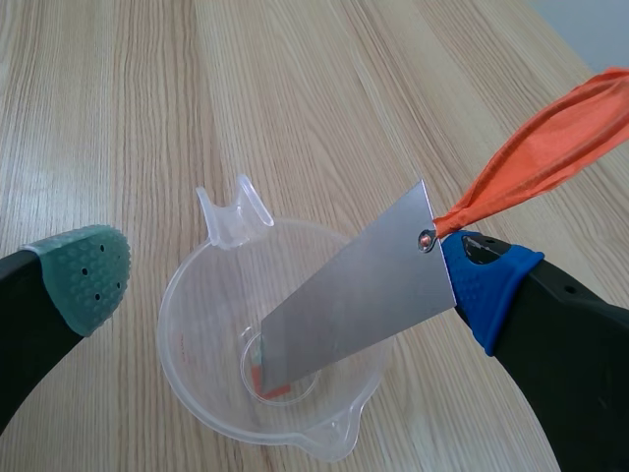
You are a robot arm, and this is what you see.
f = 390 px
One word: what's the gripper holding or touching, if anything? Blade
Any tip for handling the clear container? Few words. Grip gently, avoid tipping it
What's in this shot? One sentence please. A gripper with one green and one blue fingertip is over a wood-grain table, with a flat metal blade that has an orange ribbon tied to it reaching into a clear plastic container with a spout.
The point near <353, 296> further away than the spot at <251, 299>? no
